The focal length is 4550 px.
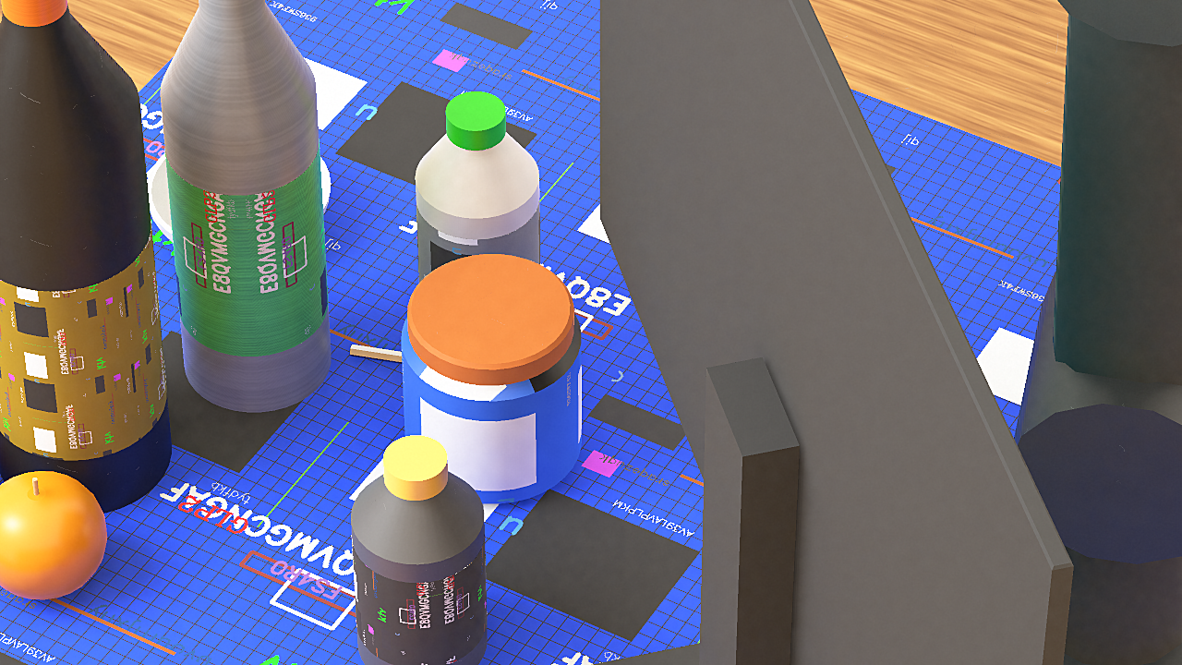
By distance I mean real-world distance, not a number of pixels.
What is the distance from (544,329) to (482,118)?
0.385 ft

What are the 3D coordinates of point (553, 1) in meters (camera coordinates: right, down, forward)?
(-0.021, -0.186, 2.554)

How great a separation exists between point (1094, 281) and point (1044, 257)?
41.7cm

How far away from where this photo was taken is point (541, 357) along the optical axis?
221.2 centimetres

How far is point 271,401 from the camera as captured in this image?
7.600 ft

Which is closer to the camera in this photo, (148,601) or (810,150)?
(810,150)

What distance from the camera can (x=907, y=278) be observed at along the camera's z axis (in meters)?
1.696

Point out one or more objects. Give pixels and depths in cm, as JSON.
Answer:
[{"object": "bottle", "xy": [419, 562], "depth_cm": 212.4}]

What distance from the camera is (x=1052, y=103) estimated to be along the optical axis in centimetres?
375.4

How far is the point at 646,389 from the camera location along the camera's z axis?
2.332m

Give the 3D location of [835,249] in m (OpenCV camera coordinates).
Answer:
(0.097, -0.033, 1.796)

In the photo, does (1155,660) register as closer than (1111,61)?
No

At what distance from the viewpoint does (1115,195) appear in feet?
6.384

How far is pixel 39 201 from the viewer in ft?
6.955

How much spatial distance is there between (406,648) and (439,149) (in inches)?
10.66

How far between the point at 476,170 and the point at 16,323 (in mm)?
249

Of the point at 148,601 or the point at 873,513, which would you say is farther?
the point at 148,601

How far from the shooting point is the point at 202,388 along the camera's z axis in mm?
2323
